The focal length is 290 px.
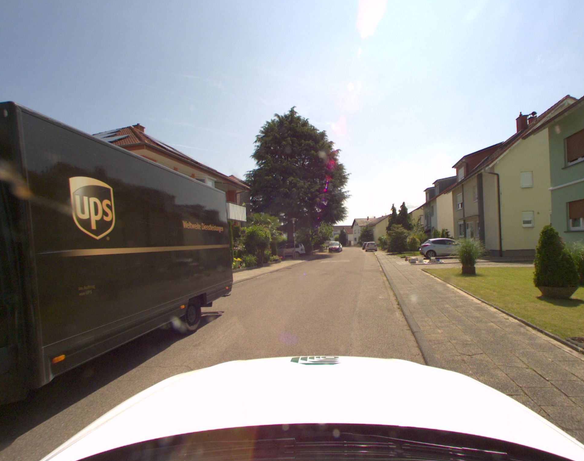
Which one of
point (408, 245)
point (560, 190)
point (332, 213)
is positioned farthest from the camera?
point (332, 213)

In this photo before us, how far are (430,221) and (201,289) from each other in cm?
4057

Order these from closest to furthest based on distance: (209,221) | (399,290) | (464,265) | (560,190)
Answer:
1. (209,221)
2. (399,290)
3. (464,265)
4. (560,190)

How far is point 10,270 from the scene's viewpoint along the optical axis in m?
2.62

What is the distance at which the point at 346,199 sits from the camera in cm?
3797

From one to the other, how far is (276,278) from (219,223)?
7.43 m

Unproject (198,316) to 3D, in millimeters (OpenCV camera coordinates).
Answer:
(-1738, 1621, 5645)

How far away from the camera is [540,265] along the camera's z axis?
651 cm

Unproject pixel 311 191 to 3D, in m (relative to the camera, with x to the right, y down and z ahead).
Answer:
(2.32, -4.18, 32.54)

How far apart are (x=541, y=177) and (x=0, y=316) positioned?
25.6 metres

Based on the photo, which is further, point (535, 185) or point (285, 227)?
point (285, 227)

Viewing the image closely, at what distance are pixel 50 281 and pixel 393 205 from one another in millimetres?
51040

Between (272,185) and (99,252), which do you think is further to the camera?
(272,185)

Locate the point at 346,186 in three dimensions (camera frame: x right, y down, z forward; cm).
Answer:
(671, -525, 3546)

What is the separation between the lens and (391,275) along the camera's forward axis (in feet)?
42.4

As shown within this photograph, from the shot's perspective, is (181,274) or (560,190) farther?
(560,190)

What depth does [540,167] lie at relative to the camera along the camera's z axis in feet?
62.2

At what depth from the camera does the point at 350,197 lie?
1510 inches

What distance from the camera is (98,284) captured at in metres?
3.32

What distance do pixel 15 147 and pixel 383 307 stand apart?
6.53 meters

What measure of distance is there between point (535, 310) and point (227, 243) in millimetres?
6409

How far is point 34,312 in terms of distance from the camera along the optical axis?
2709 mm

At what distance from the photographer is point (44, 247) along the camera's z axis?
2.89m
